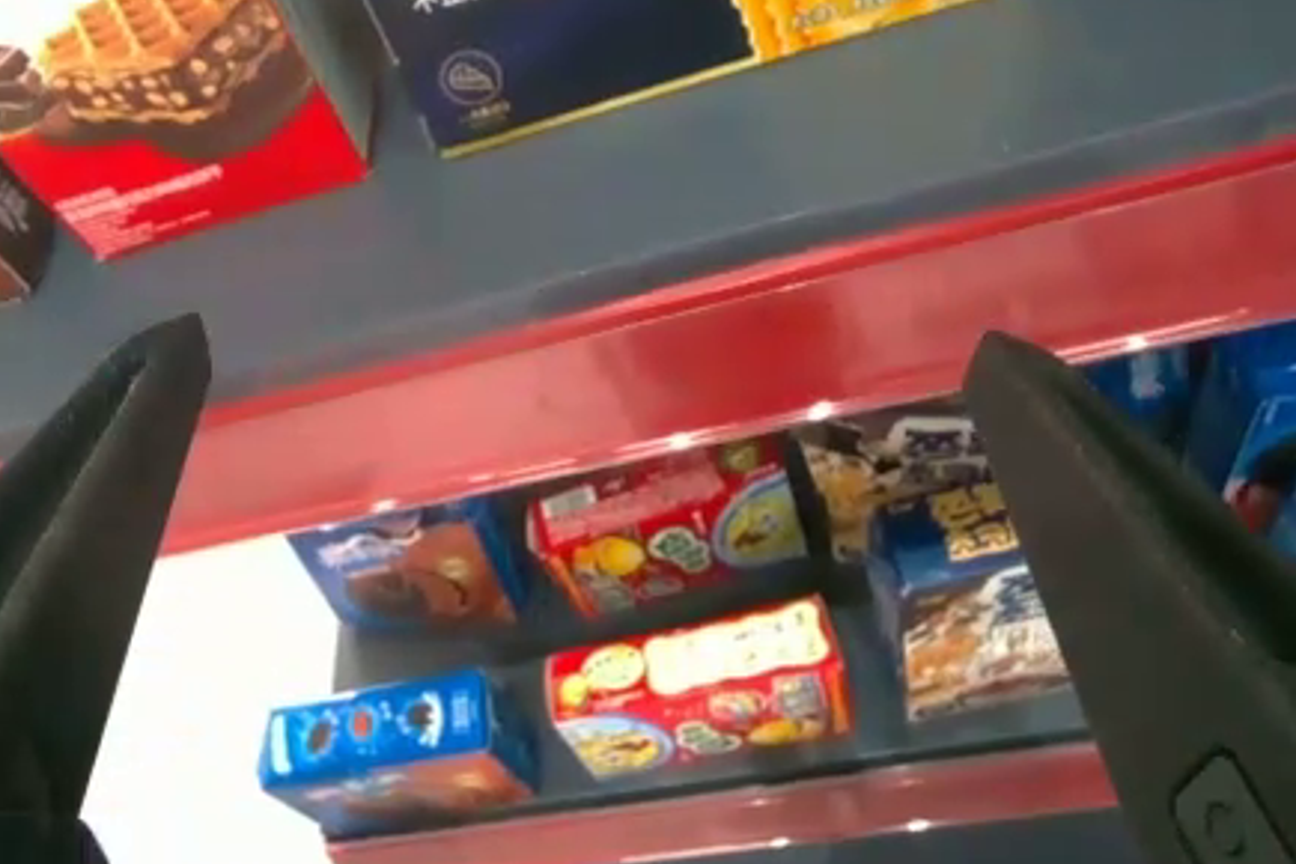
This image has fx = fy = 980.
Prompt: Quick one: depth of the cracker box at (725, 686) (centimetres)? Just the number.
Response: 47.8

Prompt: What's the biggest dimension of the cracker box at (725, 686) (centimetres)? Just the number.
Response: 14.5

